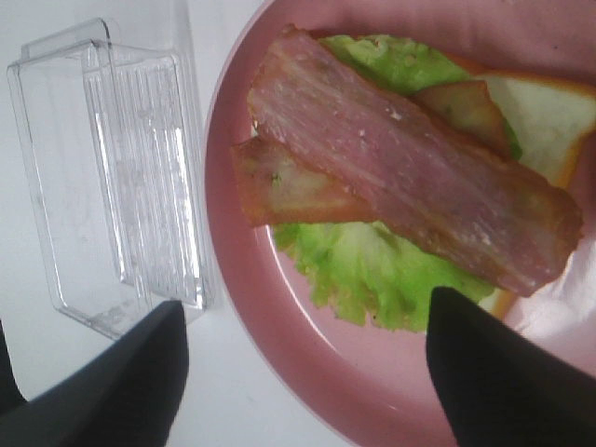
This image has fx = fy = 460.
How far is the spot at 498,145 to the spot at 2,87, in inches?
approx. 19.4 inches
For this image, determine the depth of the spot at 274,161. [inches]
approx. 8.1 inches
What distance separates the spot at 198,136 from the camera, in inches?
approx. 11.2 inches
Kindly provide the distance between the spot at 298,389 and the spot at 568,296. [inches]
approx. 5.1 inches
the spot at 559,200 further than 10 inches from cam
no
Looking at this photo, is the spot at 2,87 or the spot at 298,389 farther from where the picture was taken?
the spot at 2,87
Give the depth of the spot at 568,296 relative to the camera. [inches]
approx. 6.4 inches
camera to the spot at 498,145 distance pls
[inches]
approx. 5.5 inches
